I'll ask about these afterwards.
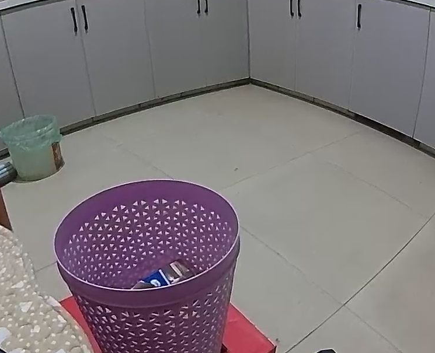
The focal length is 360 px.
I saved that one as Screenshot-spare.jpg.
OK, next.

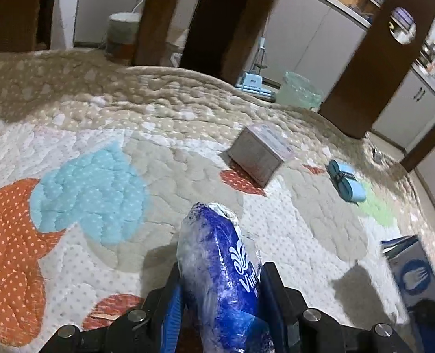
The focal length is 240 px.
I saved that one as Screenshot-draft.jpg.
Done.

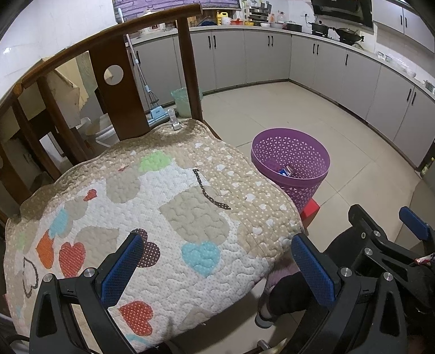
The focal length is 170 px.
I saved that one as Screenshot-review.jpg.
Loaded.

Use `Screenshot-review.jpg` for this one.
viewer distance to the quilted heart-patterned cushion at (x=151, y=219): 29 centimetres.
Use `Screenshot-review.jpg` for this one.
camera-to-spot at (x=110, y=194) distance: 34 centimetres.
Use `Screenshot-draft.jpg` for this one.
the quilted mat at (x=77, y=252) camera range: 12 centimetres.
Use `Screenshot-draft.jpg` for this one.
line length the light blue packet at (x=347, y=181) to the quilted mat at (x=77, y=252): 27 centimetres.
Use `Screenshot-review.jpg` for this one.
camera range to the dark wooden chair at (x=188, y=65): 36 centimetres.
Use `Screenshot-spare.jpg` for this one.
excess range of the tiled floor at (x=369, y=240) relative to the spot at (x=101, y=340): 67 centimetres.
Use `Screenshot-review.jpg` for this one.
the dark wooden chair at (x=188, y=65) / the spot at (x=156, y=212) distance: 34 centimetres.
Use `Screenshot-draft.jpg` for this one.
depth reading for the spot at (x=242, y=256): 10 centimetres.
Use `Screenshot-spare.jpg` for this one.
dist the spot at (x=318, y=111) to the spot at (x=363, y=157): 60 centimetres.
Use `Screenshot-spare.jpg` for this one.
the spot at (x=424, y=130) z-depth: 162 centimetres.
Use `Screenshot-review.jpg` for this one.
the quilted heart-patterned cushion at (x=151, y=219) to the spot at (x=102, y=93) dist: 33 centimetres.
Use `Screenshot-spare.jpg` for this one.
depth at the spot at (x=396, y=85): 166 centimetres.
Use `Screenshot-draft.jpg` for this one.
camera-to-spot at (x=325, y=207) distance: 23 centimetres.
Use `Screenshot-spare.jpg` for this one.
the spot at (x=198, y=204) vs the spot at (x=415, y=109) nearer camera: The spot at (x=198, y=204).
